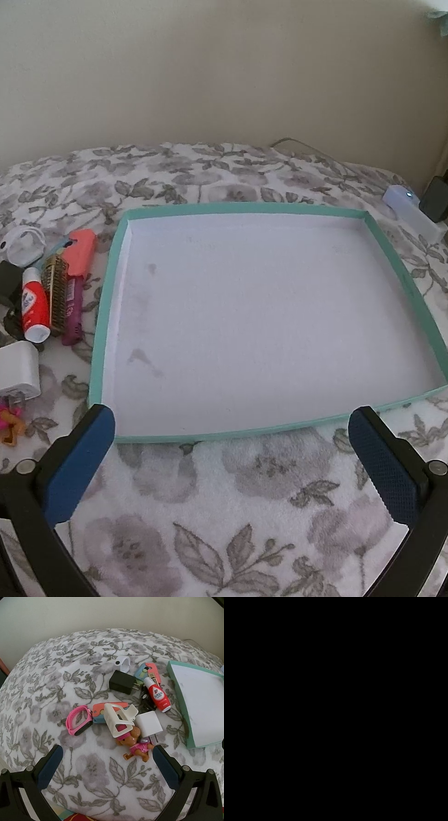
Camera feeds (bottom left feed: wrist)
> Checking: how far is the floral blanket near column 42, row 693 from my camera right now? Reply in plain English.
Looks like 26.6 centimetres.
> How far off is the floral blanket near column 42, row 693 from the brown toy dog near column 135, row 743? Reply in plain English.
Close to 28.6 centimetres.
> Order the white plastic holder near column 118, row 721 and the white charger near column 149, row 726 by distance to the camera: which is closest? Reply in plain English.
Closer: the white plastic holder
